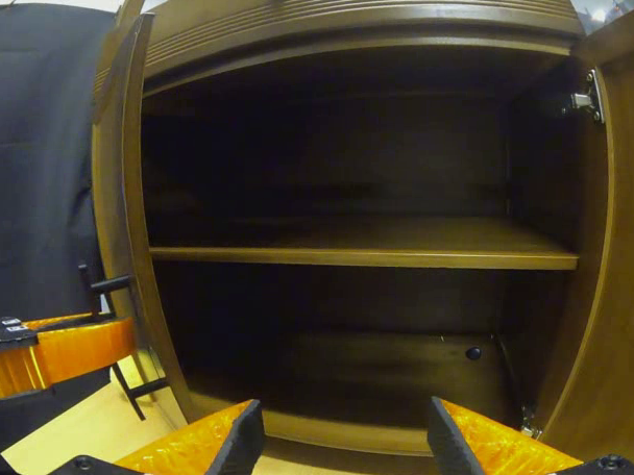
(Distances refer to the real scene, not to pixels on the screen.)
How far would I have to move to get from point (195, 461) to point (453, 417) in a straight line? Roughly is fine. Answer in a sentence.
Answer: I'd say 10 centimeters.
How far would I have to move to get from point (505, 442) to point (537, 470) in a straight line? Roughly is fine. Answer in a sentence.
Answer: I'd say 2 centimeters.
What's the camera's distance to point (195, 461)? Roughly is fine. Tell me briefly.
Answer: Looks like 8 centimeters.
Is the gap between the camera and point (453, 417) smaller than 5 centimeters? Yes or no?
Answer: No.
